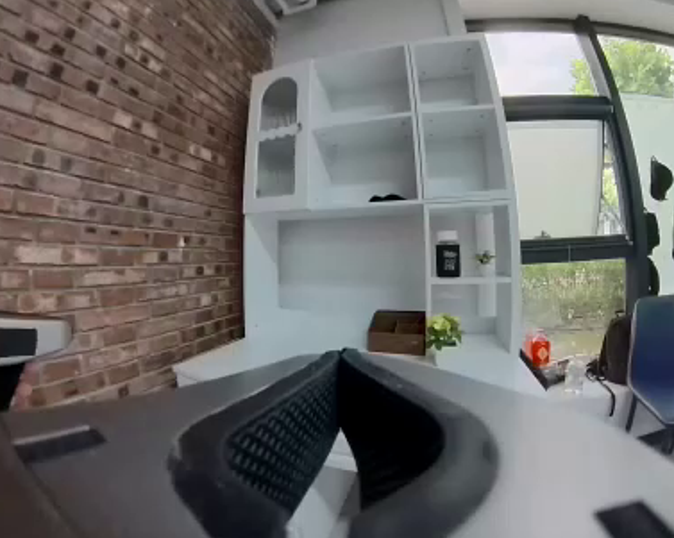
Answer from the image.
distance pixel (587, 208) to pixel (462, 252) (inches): 39.9
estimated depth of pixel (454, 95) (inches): 37.5
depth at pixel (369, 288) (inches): 47.6
